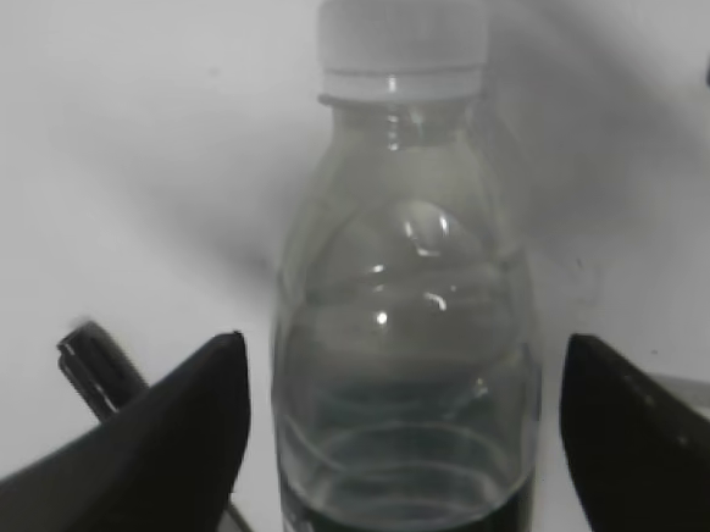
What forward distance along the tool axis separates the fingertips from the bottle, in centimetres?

approx. 3.5 centimetres

